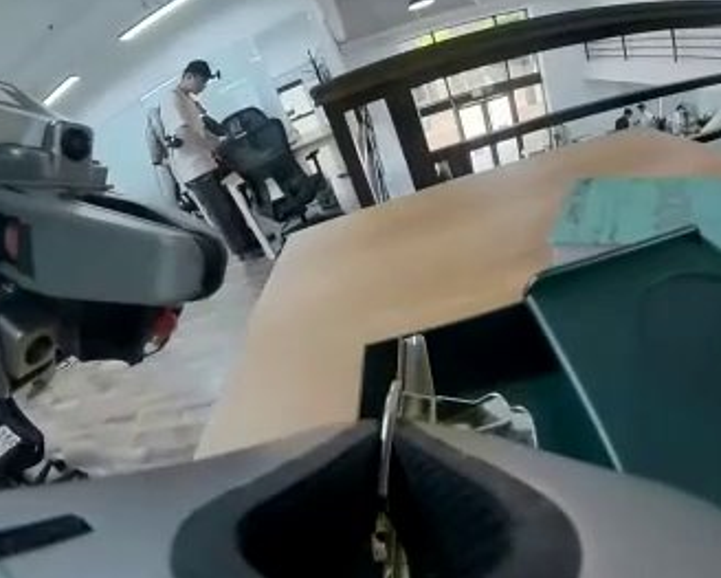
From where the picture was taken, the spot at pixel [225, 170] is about 2.363 meters away.
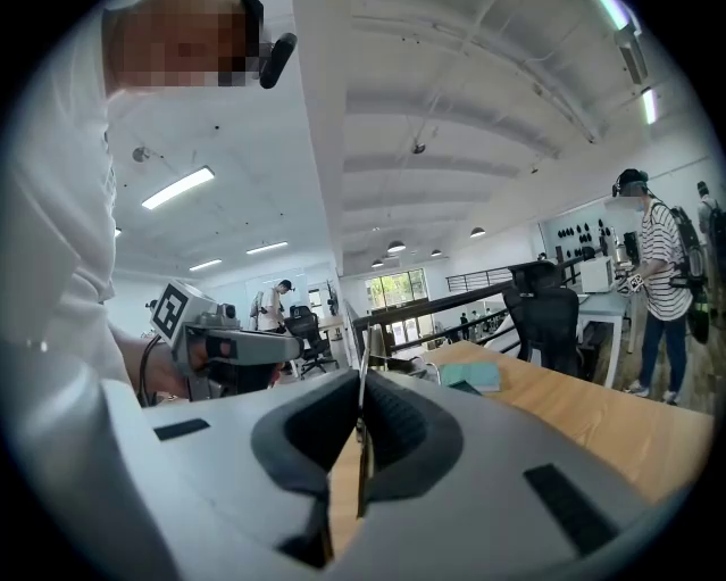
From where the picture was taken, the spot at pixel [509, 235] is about 4.676 meters away.
